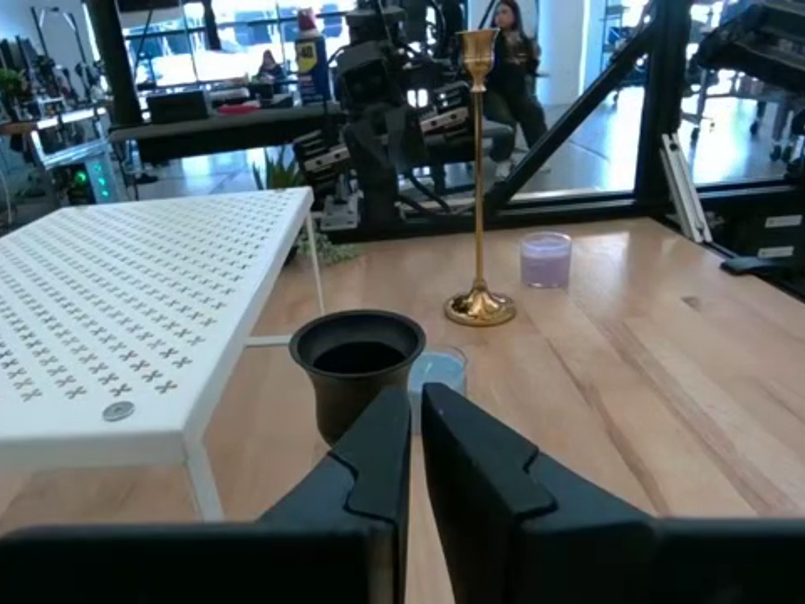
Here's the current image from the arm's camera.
The brass candlestick is located 401 millimeters from the end effector's fingertips.
